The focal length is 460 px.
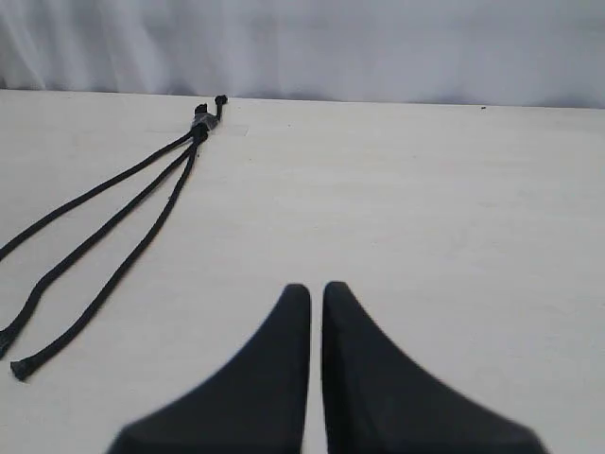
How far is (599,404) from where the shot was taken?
29.4 centimetres

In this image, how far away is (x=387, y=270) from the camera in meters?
0.398

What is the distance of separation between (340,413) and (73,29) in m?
0.779

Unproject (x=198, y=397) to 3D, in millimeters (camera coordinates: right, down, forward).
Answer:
(-14, 26, 66)

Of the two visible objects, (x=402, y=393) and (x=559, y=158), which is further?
(x=559, y=158)

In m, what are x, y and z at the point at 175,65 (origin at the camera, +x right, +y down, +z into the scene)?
(-0.193, -0.218, 0.717)

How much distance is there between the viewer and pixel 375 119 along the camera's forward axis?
647mm

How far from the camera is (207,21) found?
66.7 cm

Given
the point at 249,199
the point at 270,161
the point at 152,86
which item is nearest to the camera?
the point at 249,199

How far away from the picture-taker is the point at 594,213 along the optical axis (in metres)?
0.458

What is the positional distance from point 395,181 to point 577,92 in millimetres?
336

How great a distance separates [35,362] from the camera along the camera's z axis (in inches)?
12.96

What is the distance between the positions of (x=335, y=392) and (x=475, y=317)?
0.977ft

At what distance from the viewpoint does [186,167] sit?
1.775 feet

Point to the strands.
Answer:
(119, 217)

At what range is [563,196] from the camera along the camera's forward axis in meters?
0.483

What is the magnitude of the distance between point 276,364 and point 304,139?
539 mm

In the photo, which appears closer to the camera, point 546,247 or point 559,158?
point 546,247
